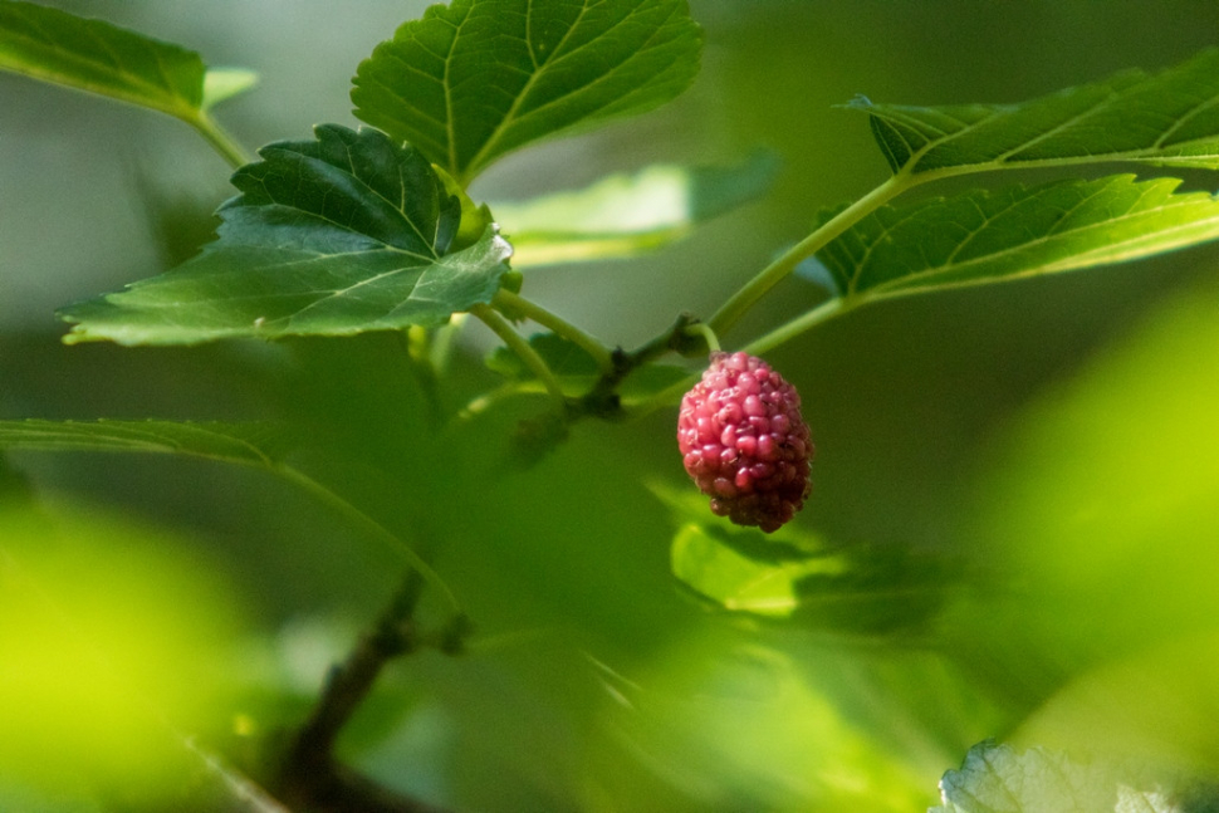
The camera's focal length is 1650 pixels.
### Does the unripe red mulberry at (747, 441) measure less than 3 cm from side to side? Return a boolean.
true

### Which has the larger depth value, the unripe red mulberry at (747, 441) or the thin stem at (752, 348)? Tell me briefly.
The more distant is the thin stem.

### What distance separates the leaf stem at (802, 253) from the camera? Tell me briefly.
Around 17.9 cm.

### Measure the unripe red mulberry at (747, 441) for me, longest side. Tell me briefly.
Approximately 1.8 cm.

